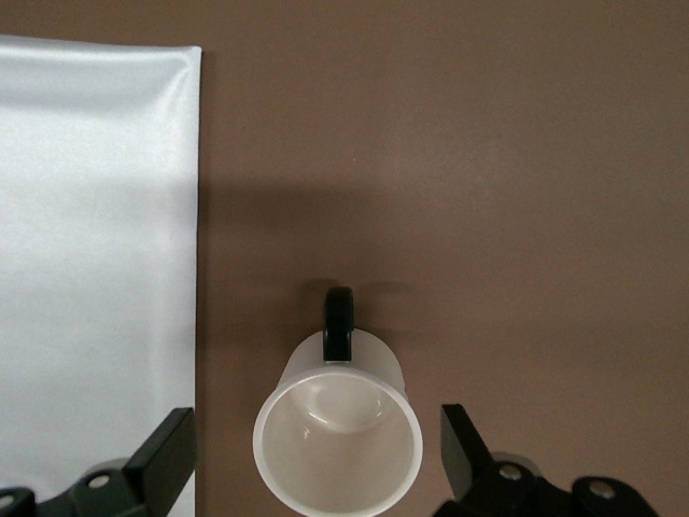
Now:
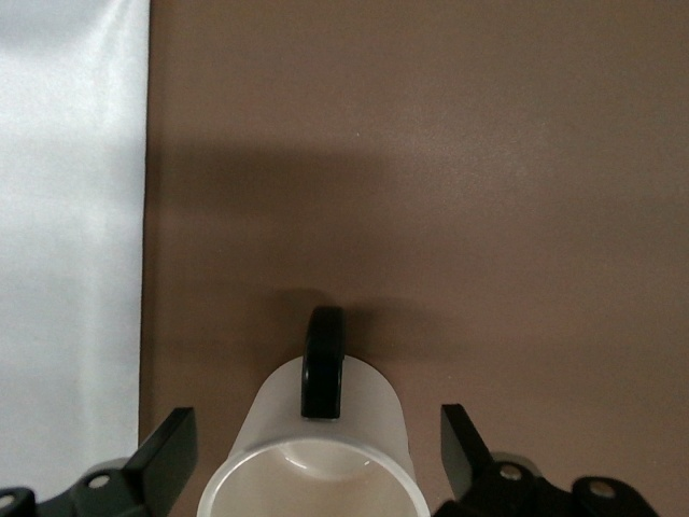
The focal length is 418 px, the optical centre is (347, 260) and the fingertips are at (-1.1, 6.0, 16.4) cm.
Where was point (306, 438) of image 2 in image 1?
[327, 373]
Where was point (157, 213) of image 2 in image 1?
[206, 229]
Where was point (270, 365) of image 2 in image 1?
[297, 339]
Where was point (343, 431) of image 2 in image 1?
[355, 368]
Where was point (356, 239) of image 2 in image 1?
[360, 239]
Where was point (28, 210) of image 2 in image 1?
[111, 230]
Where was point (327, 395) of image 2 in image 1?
[342, 346]
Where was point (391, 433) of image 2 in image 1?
[395, 380]
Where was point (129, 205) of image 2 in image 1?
[188, 221]
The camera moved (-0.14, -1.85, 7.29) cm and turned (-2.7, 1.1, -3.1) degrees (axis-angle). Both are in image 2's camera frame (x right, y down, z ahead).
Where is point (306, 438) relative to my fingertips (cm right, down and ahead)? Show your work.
In image 1: (327, 373)
Lens distortion: small
Without the rotation = (327, 373) rotated by (2.7, -1.1, 3.1) degrees = (314, 351)
Shift in y = 351 - 438 = -87 px
Pixels from centre = 351 - 260 = 91 px
Depth = (focal length · move down - pixels from centre · move ahead) / shift = (418 · (-1.85) - 91 · 7.29) / (-87) = (-773.3 - 663.39) / (-87) = -1436.69 / (-87) = 16.5 cm
Right of the camera = (x - centre x) · depth / focal length = (306 - 347) · 16.5 / 418 = -1.6 cm
Down from the camera = (y - centre y) · depth / focal length = (438 - 260) · 16.5 / 418 = 7.0 cm
Offset = (right, down, depth) - fingertips = (-1.6, 7.0, 16.5) - (-1.1, 6.0, 16.4) = (-0.5, 1.0, 0.1) cm
If I closed now, would that point be between the fingertips? maybe
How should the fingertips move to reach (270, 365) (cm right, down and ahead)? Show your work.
In image 1: (297, 339)
Lens distortion: small
Without the rotation = (297, 339) rotated by (2.7, -1.1, 3.1) degrees = (286, 316)
Shift in y = 316 - 365 = -49 px
Pixels from centre = 316 - 260 = 56 px
Depth = (focal length · move down - pixels from centre · move ahead) / shift = (418 · (-1.85) - 56 · 7.29) / (-49) = (-773.3 - 408.24) / (-49) = -1181.54 / (-49) = 24.1 cm
Right of the camera = (x - centre x) · depth / focal length = (270 - 347) · 24.1 / 418 = -4.4 cm
Down from the camera = (y - centre y) · depth / focal length = (365 - 260) · 24.1 / 418 = 6.1 cm
Offset = (right, down, depth) - fingertips = (-4.4, 6.1, 24.1) - (-1.1, 6.0, 16.4) = (-3.3, 0.1, 7.7) cm
If I closed now, would that point be between the fingertips? no
